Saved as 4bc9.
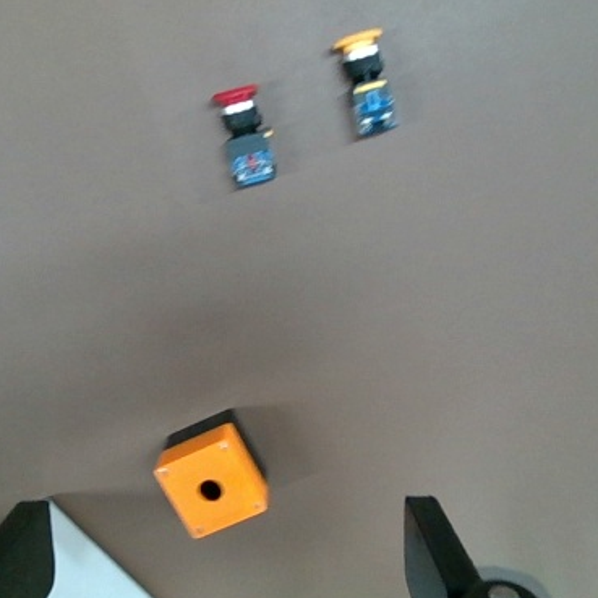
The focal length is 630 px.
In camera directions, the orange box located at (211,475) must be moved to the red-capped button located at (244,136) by 3 cm to the right, 29 cm up and 3 cm back.
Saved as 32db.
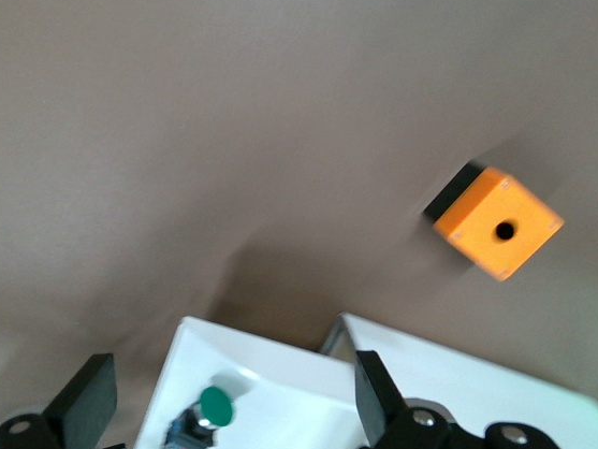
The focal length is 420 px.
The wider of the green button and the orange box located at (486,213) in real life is the orange box.
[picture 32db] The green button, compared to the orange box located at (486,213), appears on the left side in the image.
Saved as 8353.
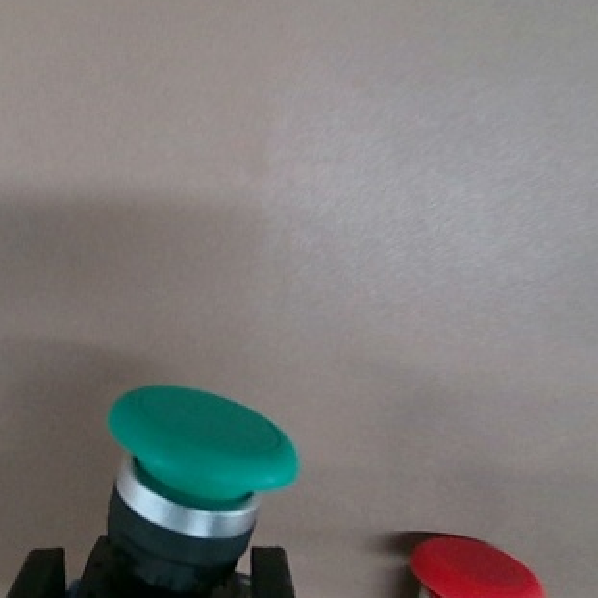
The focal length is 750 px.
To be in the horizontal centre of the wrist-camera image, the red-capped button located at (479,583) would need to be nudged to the left.
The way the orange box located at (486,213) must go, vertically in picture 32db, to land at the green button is down.
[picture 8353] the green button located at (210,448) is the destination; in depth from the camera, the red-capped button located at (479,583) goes closer
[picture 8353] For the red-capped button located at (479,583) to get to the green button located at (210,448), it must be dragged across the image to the left.
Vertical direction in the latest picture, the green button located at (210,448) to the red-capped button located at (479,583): down.
